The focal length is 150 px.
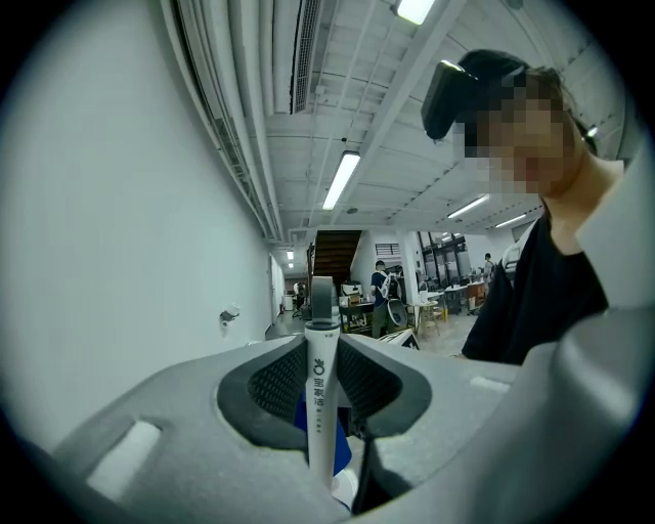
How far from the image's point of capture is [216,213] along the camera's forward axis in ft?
4.501

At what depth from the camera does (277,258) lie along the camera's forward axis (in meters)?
4.431

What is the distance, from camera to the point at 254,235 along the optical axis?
2.944 meters

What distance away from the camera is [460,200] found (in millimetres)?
2926

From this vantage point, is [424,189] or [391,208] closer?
[424,189]

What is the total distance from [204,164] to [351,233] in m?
3.736

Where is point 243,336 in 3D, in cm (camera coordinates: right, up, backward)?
(-108.4, -104.7, -182.6)

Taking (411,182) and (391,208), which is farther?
(391,208)

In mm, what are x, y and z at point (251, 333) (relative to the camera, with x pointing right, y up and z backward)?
(-1148, -1185, -2196)

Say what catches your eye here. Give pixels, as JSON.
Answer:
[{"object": "brush", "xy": [319, 400]}]

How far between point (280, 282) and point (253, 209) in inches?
110.01

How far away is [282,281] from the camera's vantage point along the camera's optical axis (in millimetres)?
4591

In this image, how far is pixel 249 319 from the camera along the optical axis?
2.186 metres

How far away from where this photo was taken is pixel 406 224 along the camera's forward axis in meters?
4.059

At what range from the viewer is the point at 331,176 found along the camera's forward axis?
7.317 feet

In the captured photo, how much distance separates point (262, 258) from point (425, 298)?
159.26 inches

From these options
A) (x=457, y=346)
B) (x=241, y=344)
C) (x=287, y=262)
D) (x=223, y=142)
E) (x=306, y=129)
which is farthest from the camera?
(x=287, y=262)

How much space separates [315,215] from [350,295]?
2.393 metres
